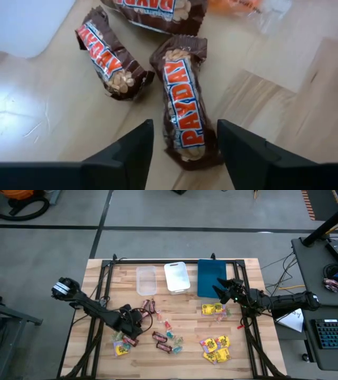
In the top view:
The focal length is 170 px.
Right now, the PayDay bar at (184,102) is 2cm from the gripper tips.
